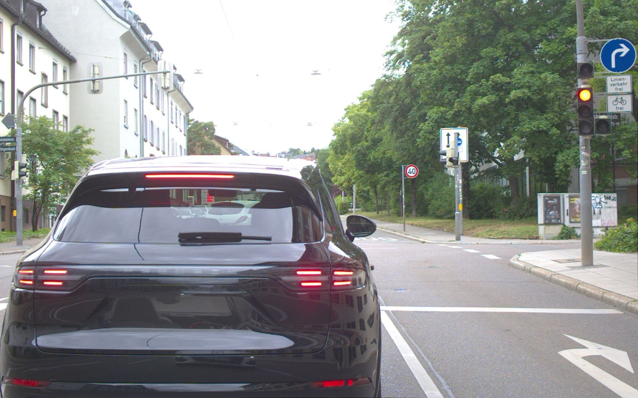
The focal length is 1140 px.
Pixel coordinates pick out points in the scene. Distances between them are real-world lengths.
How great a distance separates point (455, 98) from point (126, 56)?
30.5 m

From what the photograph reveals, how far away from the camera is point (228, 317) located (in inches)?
213

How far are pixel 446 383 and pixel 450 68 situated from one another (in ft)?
120

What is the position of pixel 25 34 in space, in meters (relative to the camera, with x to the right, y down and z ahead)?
(-14.15, -7.76, 55.33)

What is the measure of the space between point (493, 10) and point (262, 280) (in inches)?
1511

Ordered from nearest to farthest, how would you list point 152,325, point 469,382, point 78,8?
point 152,325, point 469,382, point 78,8

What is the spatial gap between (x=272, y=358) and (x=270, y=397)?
0.20 meters

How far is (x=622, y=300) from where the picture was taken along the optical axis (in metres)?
14.6

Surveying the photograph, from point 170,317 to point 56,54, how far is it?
58774mm

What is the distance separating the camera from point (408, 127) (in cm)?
5541

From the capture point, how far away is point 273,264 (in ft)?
18.1

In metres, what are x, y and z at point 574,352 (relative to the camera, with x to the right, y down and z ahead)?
(2.39, 1.46, 10.55)

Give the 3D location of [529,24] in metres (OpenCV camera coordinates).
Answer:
(8.01, -6.40, 42.90)

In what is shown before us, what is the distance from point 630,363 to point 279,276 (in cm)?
559

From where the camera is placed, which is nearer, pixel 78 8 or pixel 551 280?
pixel 551 280

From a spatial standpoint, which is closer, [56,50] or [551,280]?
[551,280]

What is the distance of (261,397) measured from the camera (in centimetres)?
530

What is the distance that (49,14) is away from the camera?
2521 inches

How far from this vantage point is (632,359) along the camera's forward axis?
10.2 metres

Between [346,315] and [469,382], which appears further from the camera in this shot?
[469,382]

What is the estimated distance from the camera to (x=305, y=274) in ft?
17.8

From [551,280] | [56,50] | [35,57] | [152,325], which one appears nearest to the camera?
[152,325]

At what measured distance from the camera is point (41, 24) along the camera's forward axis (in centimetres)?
5701
